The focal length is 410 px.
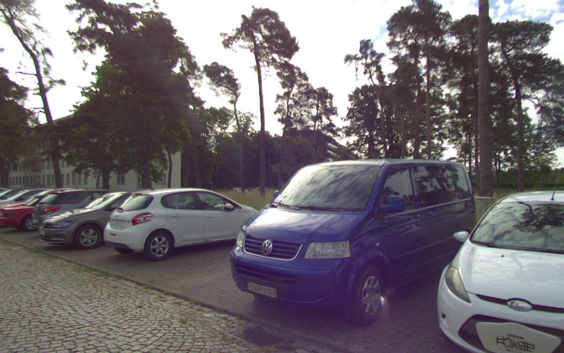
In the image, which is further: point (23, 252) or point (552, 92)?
point (552, 92)

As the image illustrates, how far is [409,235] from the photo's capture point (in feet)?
16.7

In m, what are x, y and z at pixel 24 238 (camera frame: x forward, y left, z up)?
(13.96, 8.59, -2.00)

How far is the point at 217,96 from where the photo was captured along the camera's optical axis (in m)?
60.7

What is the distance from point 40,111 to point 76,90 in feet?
30.3

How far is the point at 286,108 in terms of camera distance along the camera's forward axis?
67225mm

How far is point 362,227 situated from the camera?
4487 mm

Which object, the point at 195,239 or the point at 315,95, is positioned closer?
the point at 195,239

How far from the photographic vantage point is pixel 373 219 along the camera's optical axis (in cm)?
463

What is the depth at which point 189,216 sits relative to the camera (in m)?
9.19

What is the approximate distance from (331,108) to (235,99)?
1738 centimetres

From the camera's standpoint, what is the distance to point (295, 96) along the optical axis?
69.7m

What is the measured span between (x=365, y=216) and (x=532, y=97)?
48123 millimetres

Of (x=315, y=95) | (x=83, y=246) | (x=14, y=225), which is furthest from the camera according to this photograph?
(x=315, y=95)

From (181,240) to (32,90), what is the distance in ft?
119

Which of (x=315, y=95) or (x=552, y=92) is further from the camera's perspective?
(x=315, y=95)

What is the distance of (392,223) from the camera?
4.99 m

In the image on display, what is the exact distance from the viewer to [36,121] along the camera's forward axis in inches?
1532

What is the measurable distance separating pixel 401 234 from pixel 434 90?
145 feet

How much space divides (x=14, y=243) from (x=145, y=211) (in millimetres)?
6321

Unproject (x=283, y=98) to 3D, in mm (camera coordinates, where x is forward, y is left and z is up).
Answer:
(68648, -311, 12706)

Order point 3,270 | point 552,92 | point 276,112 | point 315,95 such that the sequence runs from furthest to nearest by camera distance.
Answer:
point 276,112 → point 315,95 → point 552,92 → point 3,270

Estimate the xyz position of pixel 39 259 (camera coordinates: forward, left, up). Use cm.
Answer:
(962, 559, -186)
